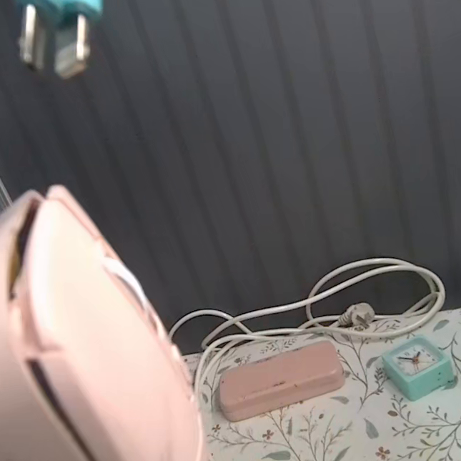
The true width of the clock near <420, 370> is 2.9 in.
